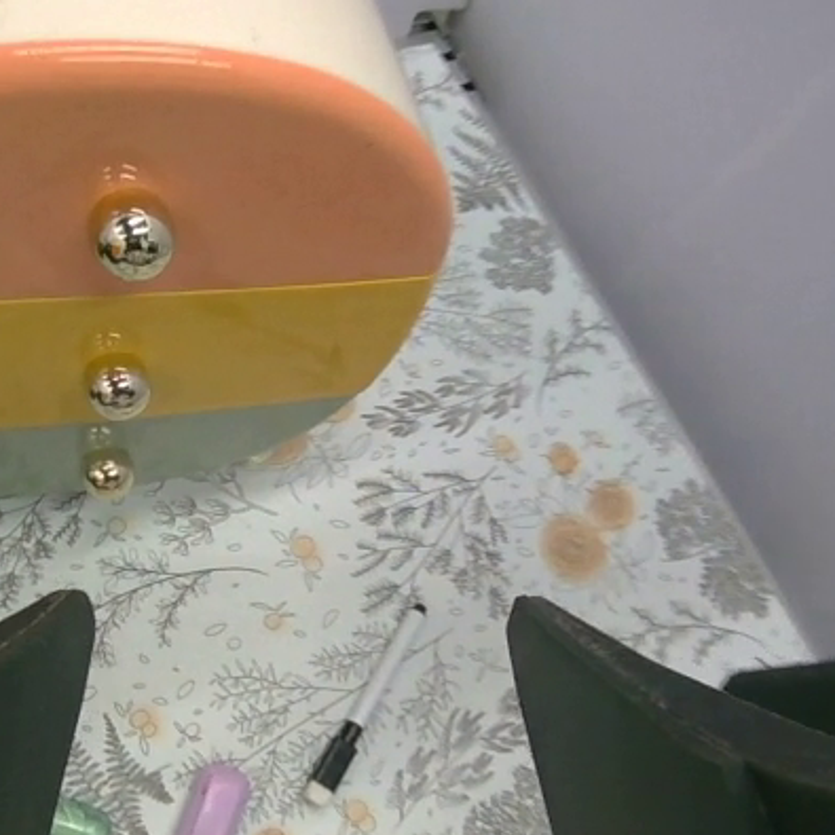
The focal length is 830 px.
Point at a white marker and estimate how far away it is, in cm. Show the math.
Position in the image: (330, 770)
Endpoints: (311, 804), (419, 605)
Span in pixels = sqrt((419 - 311)^2 + (804 - 605)^2) = 226 px
True span ≈ 11.1 cm
Depth = focal length * true span / span in pixels = 830 * 11.1 / 226 = 40.8 cm
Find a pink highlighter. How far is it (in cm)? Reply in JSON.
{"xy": [208, 825], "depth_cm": 35.3}
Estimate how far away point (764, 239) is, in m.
0.47
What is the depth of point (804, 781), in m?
0.07
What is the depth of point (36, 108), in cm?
18.3
